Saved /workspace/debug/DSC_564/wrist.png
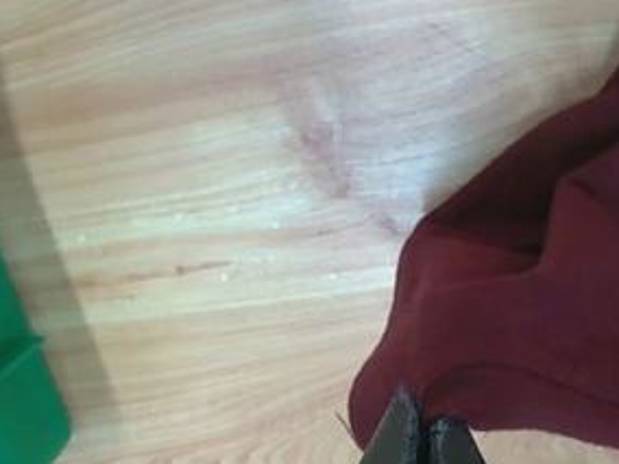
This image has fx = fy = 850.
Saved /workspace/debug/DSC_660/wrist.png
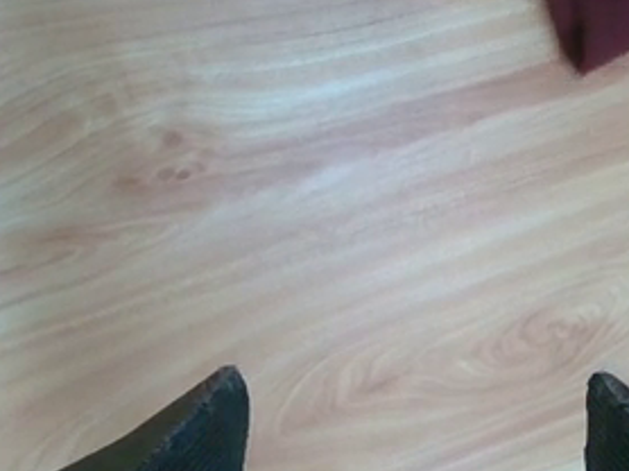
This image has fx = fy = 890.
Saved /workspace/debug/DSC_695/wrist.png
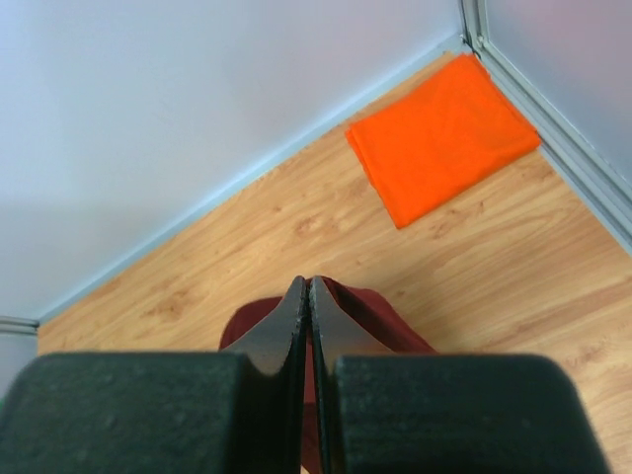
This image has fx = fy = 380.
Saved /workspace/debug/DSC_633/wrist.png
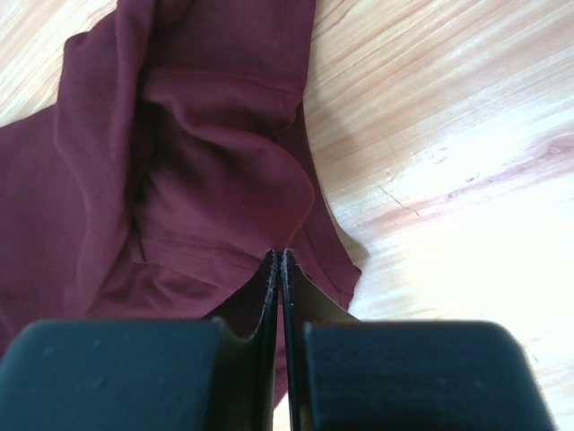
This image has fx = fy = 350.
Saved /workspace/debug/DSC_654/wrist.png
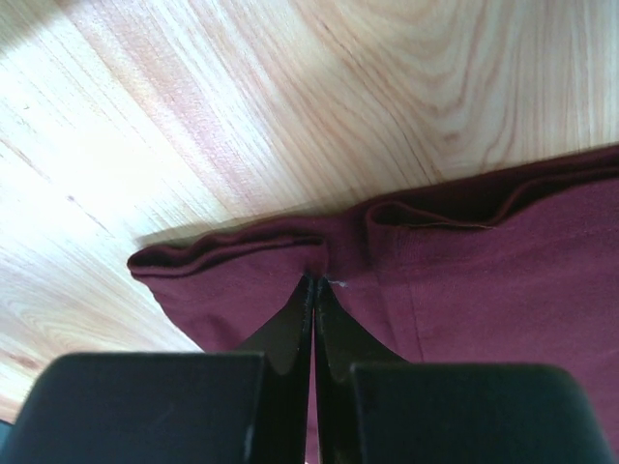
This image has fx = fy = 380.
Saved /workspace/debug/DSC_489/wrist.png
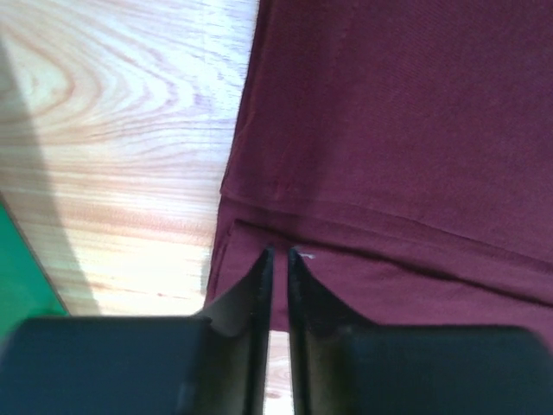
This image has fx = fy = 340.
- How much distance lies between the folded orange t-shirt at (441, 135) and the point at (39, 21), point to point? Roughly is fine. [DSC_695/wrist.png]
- 549 millimeters
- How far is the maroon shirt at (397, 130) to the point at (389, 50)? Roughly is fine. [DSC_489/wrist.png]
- 26 millimeters
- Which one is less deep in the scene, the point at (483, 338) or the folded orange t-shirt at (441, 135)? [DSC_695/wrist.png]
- the point at (483, 338)
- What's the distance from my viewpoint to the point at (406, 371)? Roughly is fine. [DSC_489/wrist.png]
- 30 millimeters
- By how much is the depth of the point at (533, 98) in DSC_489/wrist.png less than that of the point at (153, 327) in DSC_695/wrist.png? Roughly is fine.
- 658 millimeters
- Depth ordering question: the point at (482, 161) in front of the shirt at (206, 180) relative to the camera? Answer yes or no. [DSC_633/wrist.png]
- yes
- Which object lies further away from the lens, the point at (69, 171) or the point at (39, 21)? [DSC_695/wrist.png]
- the point at (69, 171)
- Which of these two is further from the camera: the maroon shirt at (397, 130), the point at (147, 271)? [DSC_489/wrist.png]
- the point at (147, 271)
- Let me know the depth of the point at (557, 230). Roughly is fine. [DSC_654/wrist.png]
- 116 millimeters
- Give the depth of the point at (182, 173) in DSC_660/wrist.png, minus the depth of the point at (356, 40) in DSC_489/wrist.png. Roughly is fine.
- 187 millimeters
